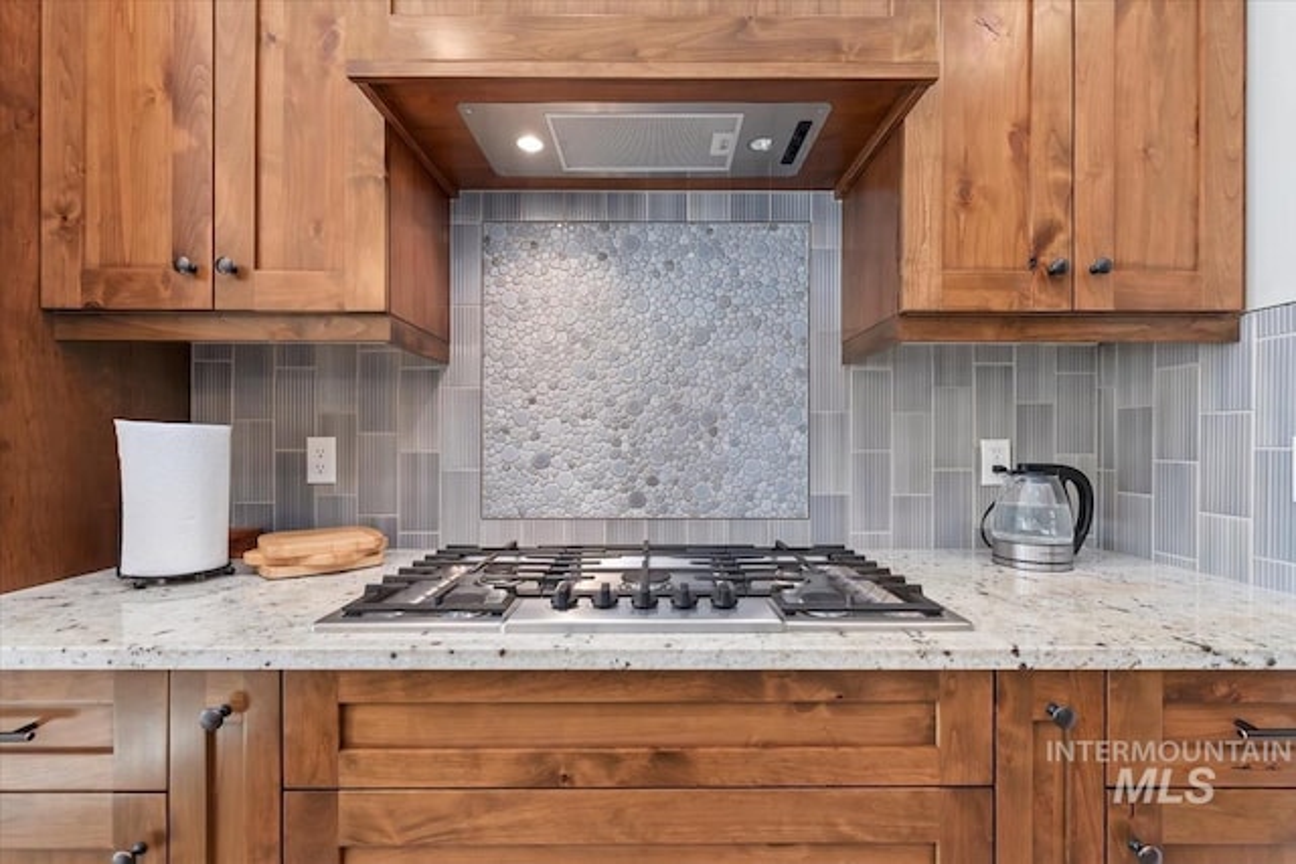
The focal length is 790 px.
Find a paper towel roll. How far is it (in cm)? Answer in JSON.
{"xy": [173, 498], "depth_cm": 134.0}
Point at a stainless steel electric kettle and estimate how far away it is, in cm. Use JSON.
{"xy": [1039, 516], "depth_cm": 151.5}
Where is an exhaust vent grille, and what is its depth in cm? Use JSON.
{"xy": [646, 138], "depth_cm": 142.6}
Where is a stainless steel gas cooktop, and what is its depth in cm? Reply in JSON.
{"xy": [644, 591], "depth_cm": 115.4}
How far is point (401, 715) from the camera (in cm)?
105.0
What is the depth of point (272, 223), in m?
1.334
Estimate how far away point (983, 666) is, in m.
1.029
